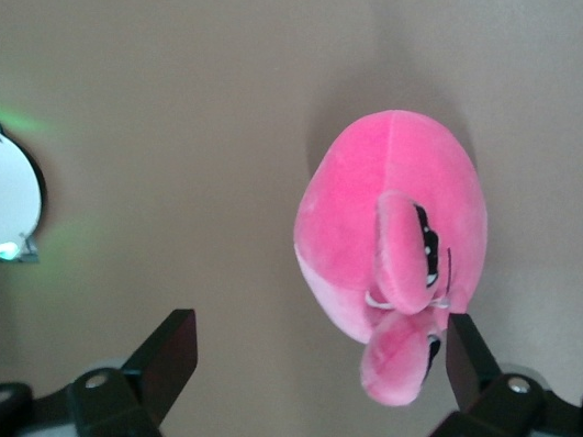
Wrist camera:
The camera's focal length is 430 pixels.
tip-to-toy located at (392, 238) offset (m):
0.031 to the right; 0.030 up; 0.042 forward
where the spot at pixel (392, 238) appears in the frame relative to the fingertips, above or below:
above
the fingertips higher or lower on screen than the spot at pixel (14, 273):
lower
